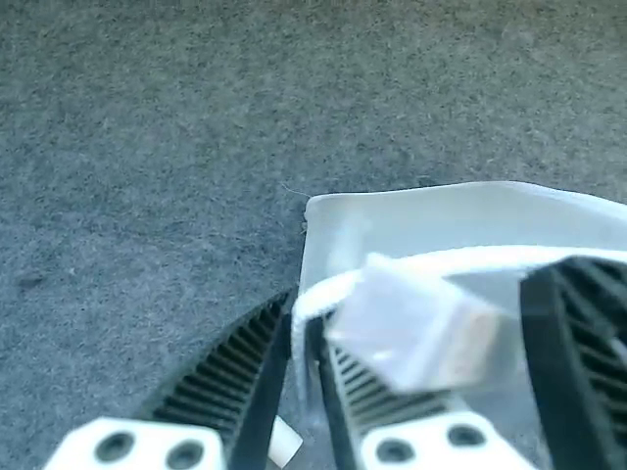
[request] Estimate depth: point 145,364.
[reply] 258 mm
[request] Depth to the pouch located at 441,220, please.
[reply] 272 mm
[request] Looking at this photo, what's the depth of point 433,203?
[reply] 274 mm
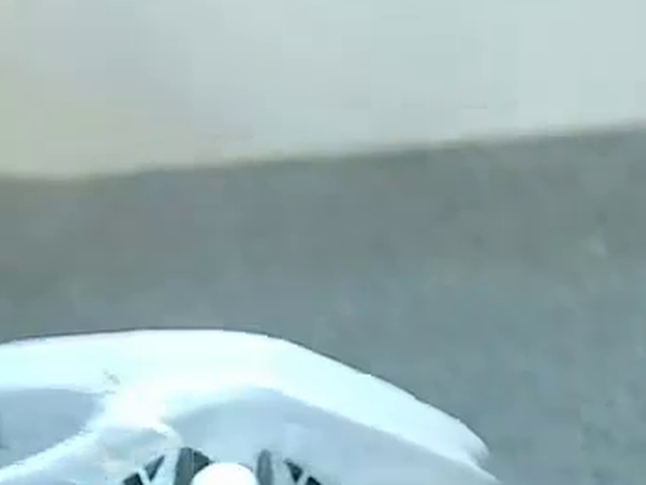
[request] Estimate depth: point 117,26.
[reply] 552 mm
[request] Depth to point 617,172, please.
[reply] 482 mm
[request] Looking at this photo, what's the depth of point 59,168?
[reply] 688 mm
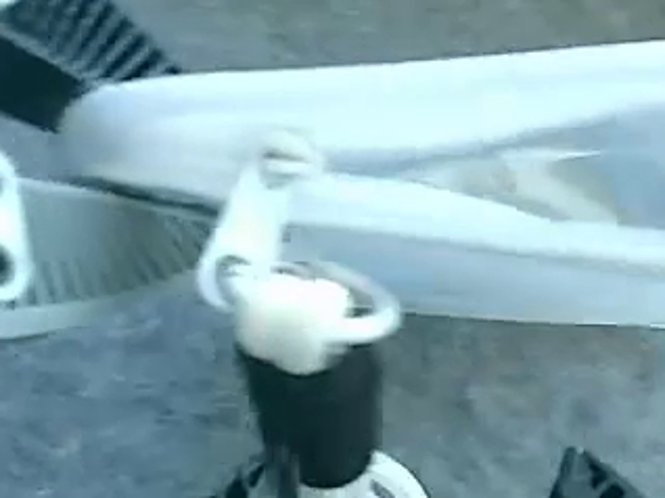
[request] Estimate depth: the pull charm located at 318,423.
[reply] 136 mm
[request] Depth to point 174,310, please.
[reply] 307 mm
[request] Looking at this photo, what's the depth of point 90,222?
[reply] 148 mm
